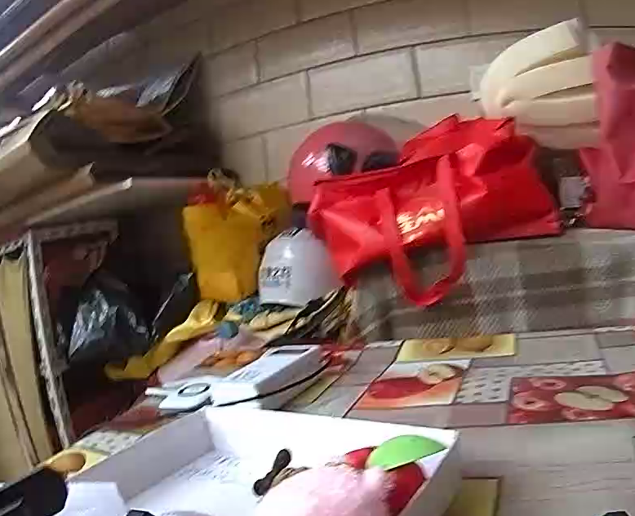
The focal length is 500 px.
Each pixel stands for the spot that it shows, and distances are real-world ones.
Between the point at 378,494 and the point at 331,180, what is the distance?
0.737 meters

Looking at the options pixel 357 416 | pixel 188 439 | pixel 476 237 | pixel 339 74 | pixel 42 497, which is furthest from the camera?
pixel 339 74

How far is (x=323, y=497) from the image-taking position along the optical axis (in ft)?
0.659

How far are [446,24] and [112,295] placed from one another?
993mm

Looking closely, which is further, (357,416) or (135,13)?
(135,13)

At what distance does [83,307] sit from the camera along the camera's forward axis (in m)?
1.115

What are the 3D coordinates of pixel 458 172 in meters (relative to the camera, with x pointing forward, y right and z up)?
(0.764, 0.215, 0.139)

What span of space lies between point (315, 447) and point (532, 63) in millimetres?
727

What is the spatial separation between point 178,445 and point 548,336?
47.3 cm

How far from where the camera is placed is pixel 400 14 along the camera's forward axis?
1.122m

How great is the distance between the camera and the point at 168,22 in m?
1.390

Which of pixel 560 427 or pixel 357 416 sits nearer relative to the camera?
pixel 560 427

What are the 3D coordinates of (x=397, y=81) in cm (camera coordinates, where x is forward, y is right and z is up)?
(114.1, 17.5, 42.7)

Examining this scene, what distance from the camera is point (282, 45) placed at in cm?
124.9

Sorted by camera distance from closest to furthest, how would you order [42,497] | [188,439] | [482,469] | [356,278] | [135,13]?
1. [42,497]
2. [482,469]
3. [188,439]
4. [356,278]
5. [135,13]

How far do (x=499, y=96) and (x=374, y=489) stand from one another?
0.786 m

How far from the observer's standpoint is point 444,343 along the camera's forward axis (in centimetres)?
66.2

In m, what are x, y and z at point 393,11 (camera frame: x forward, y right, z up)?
(1.127, 0.164, 0.614)

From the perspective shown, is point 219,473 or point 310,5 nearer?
point 219,473

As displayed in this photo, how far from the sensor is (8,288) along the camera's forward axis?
1098mm

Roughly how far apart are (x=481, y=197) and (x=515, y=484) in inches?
20.53

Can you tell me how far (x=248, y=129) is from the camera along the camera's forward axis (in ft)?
4.301

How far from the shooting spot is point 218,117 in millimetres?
1344
